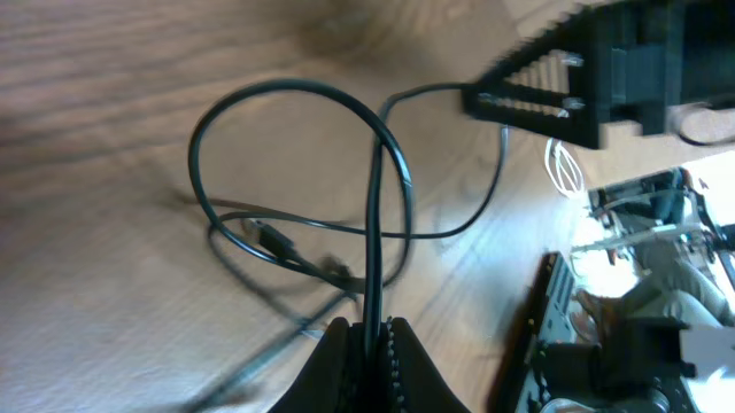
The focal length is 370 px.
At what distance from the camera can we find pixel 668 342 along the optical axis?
0.34 metres

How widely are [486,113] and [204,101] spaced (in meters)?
0.19

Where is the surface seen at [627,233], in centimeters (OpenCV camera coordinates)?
(203.3, 21.1, 292.5)

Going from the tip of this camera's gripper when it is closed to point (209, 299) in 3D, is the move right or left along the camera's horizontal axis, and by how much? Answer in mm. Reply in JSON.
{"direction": "left", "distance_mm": 101}

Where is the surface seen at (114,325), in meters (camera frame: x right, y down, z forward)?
(-0.138, 0.064, 0.199)

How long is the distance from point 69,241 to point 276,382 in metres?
0.15

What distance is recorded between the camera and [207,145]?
25.9 cm

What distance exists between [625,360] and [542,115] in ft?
0.96

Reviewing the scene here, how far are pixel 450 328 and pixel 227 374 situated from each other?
23.4 centimetres

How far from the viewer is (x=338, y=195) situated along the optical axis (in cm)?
32.8

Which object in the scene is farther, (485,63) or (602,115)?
(485,63)

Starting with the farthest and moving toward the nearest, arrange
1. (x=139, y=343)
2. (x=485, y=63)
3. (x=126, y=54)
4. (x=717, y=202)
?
(x=717, y=202)
(x=485, y=63)
(x=126, y=54)
(x=139, y=343)

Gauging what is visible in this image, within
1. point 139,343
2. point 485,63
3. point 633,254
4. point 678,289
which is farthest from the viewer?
point 633,254

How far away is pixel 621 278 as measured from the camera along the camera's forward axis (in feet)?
10.96

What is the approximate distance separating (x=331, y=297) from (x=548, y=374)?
0.937ft

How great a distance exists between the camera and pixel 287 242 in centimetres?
28.3

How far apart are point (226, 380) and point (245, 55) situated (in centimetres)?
23.9

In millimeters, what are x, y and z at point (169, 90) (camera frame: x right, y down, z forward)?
(-136, -79, 250)

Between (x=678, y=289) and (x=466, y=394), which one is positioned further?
(x=678, y=289)

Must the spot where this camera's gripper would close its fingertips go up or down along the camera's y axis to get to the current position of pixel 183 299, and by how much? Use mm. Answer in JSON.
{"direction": "down", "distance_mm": 23}

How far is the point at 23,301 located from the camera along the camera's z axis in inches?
7.00

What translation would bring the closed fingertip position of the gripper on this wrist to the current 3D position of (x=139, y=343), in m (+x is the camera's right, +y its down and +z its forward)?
(-0.127, 0.042, 0.109)

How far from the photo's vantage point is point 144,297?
0.21 meters

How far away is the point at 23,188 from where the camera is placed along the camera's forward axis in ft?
0.61

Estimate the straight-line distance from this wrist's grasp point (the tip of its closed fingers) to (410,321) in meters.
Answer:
0.27

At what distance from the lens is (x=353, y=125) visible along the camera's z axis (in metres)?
0.36
